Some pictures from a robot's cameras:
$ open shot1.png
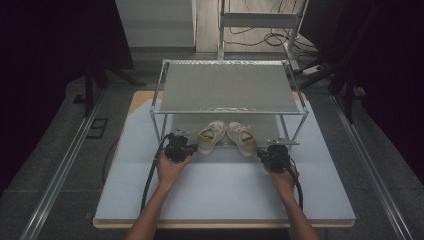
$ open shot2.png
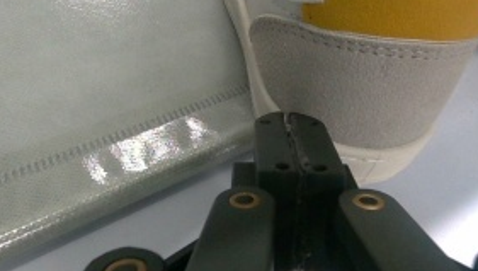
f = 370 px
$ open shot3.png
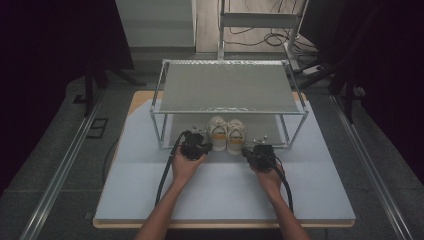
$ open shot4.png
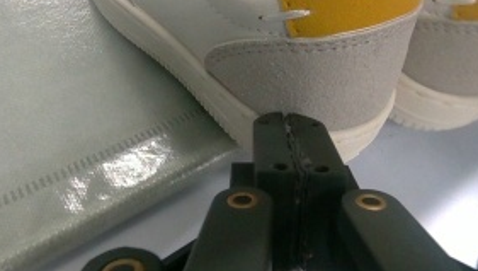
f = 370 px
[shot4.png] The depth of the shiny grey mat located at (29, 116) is 0.14 m.
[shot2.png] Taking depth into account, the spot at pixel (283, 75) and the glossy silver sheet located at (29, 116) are 0.09 m apart.
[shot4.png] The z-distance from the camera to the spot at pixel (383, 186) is 0.15 m.
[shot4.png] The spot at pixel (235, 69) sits 0.10 m from the camera.
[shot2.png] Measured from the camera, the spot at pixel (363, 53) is 0.09 m away.
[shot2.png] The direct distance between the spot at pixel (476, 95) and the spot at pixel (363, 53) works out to 0.12 m.
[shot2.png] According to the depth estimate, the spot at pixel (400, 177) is 0.14 m from the camera.
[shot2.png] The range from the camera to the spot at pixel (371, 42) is 0.09 m.
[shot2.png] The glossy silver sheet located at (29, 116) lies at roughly 0.13 m from the camera.
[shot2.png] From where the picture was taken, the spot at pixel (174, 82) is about 0.15 m away.
